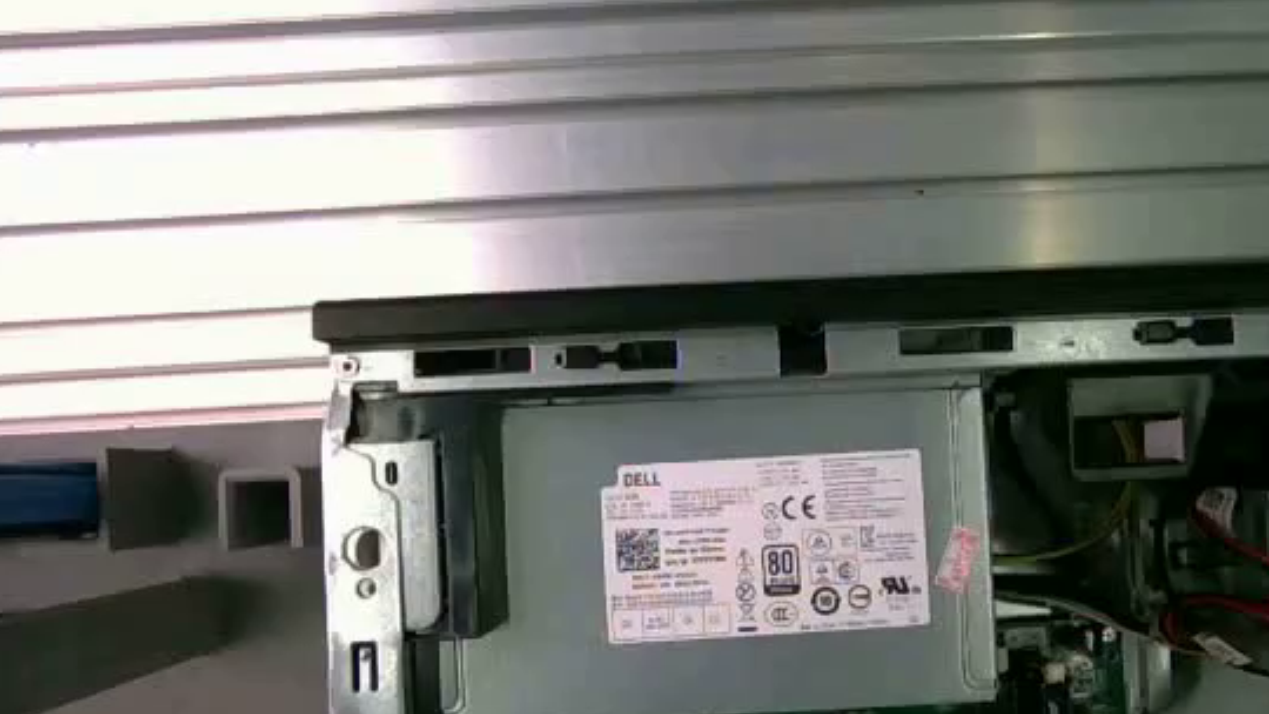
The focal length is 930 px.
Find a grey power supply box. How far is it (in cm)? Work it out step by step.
Position in the image: (722, 553)
Edges: (506, 561), (985, 537)
Size in the image = sqrt((985 - 506)^2 + (561 - 537)^2) = 480 px
Actual size ≈ 11.5 cm
Distance from the camera = focal length * actual size / size in the image = 930 * 11.5 / 480 = 22.3 cm
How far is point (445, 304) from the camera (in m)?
0.211
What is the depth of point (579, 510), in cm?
22.2
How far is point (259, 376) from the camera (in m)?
0.380
